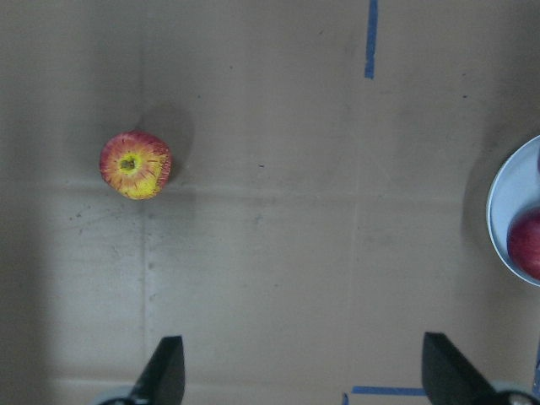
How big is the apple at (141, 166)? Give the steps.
True size ≈ 6.8 cm
Edges: (103, 147), (167, 179)
Size in the image = √((167 − 103)² + (179 − 147)²) = 72 px
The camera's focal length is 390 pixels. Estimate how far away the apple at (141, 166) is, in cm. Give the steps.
Depth = focal length × true size / size in the image = 390 × 6.8 / 72 = 36.8 cm
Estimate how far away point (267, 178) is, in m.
0.446
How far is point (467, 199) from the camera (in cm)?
45.0
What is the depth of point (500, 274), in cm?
46.3
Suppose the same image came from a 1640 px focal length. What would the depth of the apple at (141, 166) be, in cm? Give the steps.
Depth = focal length × true size / size in the image = 1640 × 6.8 / 72 = 154.9 cm
